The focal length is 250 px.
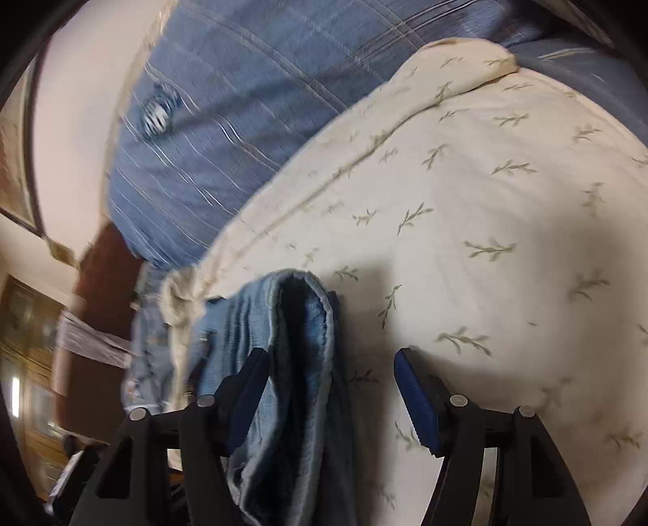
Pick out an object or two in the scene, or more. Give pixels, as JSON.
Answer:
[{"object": "open trouser cuff", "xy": [300, 324]}]

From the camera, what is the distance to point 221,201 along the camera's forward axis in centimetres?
45.7

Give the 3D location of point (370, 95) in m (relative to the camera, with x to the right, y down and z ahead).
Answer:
(0.054, -0.237, 0.242)

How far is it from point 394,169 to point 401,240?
0.07 m

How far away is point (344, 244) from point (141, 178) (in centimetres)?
57.7

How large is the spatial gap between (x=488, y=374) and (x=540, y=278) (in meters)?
0.05

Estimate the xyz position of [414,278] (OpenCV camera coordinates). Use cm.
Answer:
(5.0, -0.3, 13.7)

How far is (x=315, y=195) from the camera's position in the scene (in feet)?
0.88

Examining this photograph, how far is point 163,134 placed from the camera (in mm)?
356

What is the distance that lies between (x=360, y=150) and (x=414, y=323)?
18.2cm

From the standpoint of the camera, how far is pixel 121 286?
0.82m

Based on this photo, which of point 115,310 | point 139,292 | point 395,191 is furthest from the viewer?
point 115,310

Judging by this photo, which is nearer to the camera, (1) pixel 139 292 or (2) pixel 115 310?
(1) pixel 139 292

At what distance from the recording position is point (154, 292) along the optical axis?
0.64 metres

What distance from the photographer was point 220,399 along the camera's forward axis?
3.03 inches

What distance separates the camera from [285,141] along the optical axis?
1.142 feet

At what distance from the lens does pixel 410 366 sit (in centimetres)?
9.6

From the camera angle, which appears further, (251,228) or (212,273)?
(212,273)
